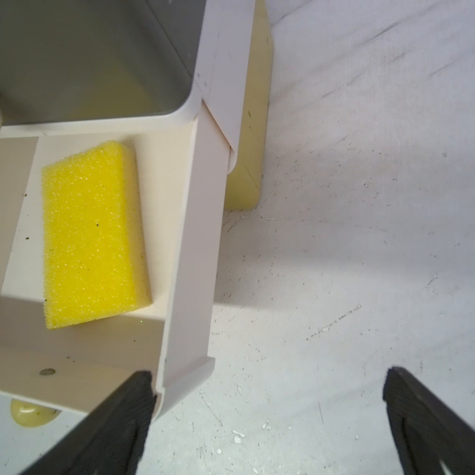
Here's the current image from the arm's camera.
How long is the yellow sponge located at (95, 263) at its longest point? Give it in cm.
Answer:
11.5 centimeters
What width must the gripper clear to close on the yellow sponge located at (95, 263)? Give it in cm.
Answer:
7.4 centimeters
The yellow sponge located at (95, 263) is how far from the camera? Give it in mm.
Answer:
182 millimeters
